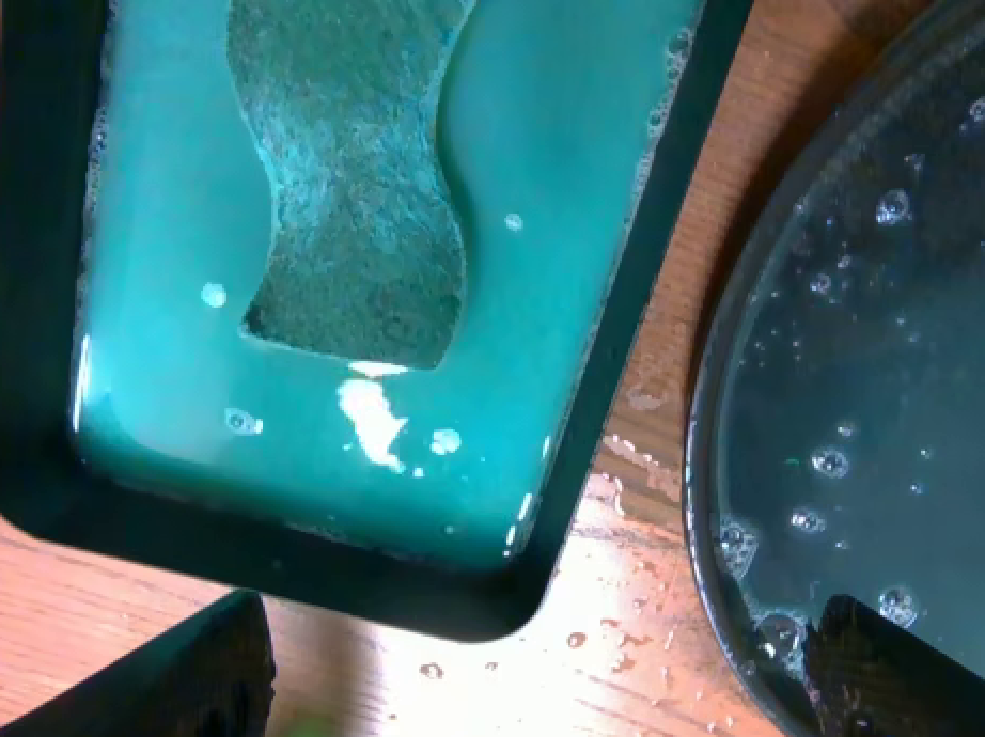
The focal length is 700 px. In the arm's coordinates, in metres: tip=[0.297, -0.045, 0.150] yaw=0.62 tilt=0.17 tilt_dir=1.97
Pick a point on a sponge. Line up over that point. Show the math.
Sponge: pixel (355, 193)
Spot straight below the gripper: (519, 355)
Gap right in the picture ≈ -0.051 m
Gap up in the picture ≈ 0.054 m
Picture right, in the arm's axes = (cos(yaw), sin(yaw)) = (cos(0.62), sin(0.62)) = (0.814, 0.581)
Picture up, in the arm's axes = (-sin(yaw), cos(yaw)) = (-0.581, 0.814)
Move = gap right * picture right + gap up * picture up = -0.051 * (0.814, 0.581) + 0.054 * (-0.581, 0.814) = (-0.073, 0.014) m
Goal = tip + move = (0.297, -0.045) + (-0.073, 0.014) = (0.224, -0.031) m
Length of the move = sqrt((-0.073)^2 + 0.014^2) = 0.074 m
Lined up before moving (within 0.02 m)? 0.074 >= 0.02, so no
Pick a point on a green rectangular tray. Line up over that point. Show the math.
Green rectangular tray: pixel (45, 471)
Spot straight below the gripper: (519, 355)
Gap right in the picture ≈ -0.164 m
Gap up in the picture ≈ -0.040 m
Picture right, in the arm's axes = (cos(yaw), sin(yaw)) = (cos(0.62), sin(0.62)) = (0.814, 0.581)
Picture up, in the arm's axes = (-sin(yaw), cos(yaw)) = (-0.581, 0.814)
Move = gap right * picture right + gap up * picture up = -0.164 * (0.814, 0.581) + (-0.040) * (-0.581, 0.814) = (-0.110, -0.128) m
Goal = tip + move = (0.297, -0.045) + (-0.110, -0.128) = (0.187, -0.173) m
Length of the move = sqrt((-0.110)^2 + (-0.128)^2) = 0.169 m
Lined up before moving (within 0.02 m)? 0.169 >= 0.02, so no
